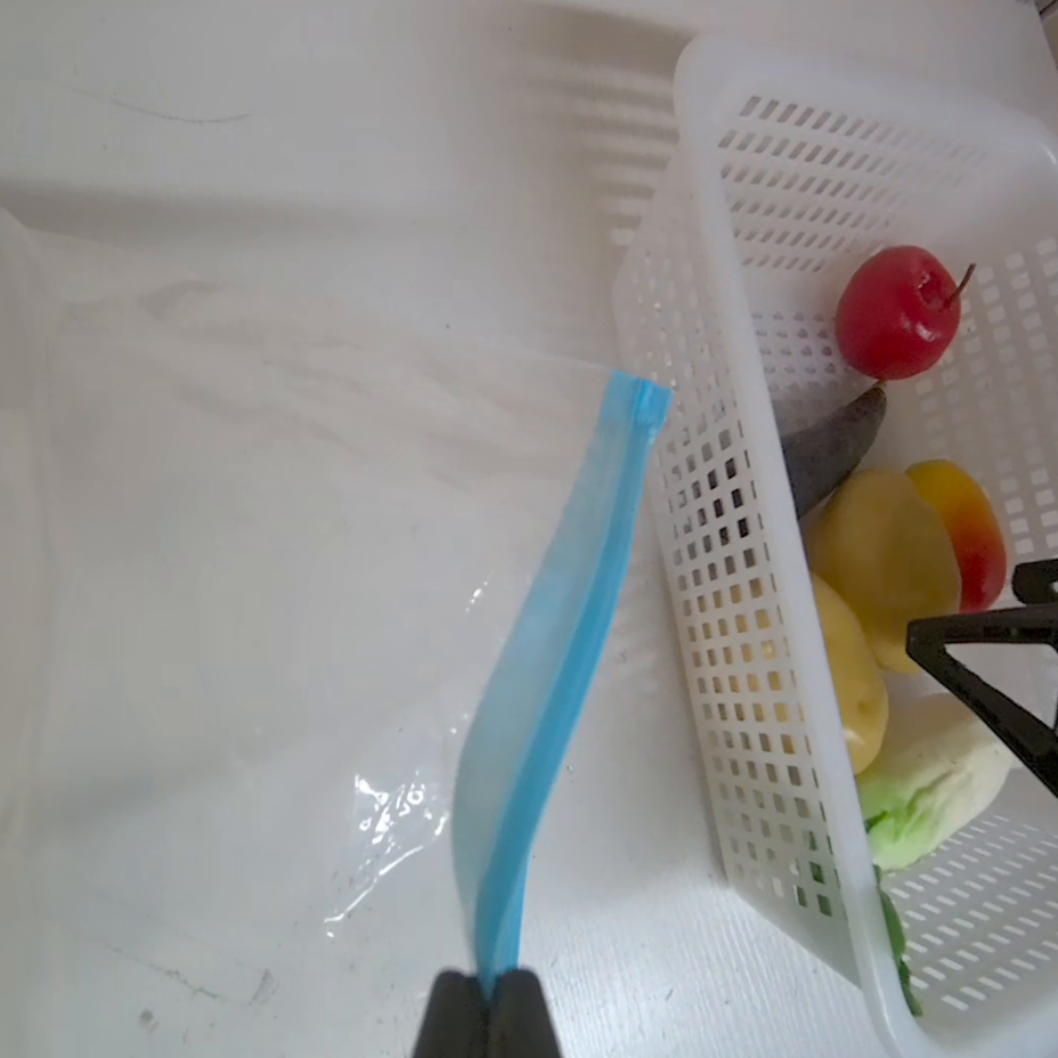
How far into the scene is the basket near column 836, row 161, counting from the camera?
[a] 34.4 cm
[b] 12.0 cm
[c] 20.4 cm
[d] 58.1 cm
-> a
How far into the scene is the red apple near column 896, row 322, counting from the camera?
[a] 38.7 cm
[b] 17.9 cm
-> a
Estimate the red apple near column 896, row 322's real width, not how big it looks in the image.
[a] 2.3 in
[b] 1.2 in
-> a
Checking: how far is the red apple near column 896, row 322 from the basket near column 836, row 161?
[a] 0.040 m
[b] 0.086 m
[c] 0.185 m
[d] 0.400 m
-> b
